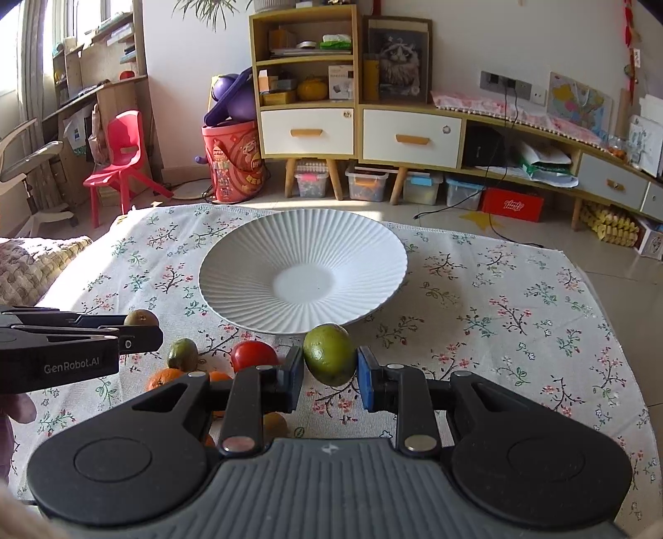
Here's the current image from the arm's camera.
Query: Which object has the greater depth, the small brown fruit at pixel (276, 423) or the red round tomato at pixel (254, 355)? Format: JSON
Result: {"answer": "red round tomato"}
Query: depth of the green-brown fruit at pixel (182, 353)
(Unit: cm) A rough figure will do. Format: JSON
Result: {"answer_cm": 23}
Query: Is it the case that the green oval lime-like fruit at pixel (330, 355) is closer to the camera than the wide white ribbed ceramic bowl at pixel (249, 286)? Format: JSON
Result: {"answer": true}
Query: How far does the camera sit from the spot at (584, 343), in cm? A rough figure will do. Format: JSON
Result: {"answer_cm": 25}
Query: what depth is the spot at (412, 93) at
(Unit: cm) A rough figure will do. Format: JSON
Result: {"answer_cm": 108}
Query: What's the depth to the spot at (406, 346), in cm? A rough figure will do. Format: JSON
Result: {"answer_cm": 27}
Query: What depth does the camera see the spot at (357, 285) at, in cm? A rough figure will do. Format: JSON
Result: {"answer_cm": 30}
Query: Which one's nearer, the spot at (354, 314) or the spot at (242, 235)? Format: JSON
Result: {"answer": "spot at (354, 314)"}
